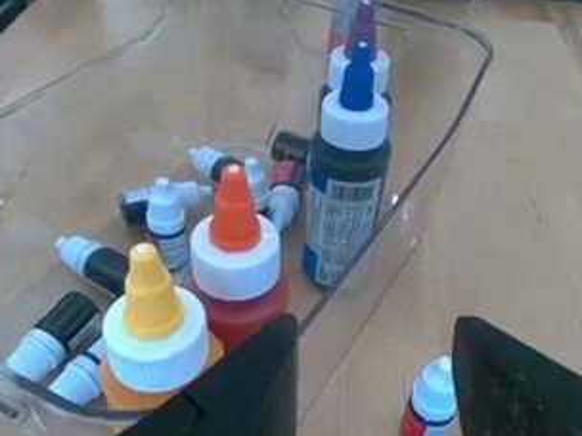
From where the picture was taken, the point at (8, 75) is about 45.7 cm away.
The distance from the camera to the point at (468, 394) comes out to 9.5 cm.
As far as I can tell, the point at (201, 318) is 16.2 cm from the camera.
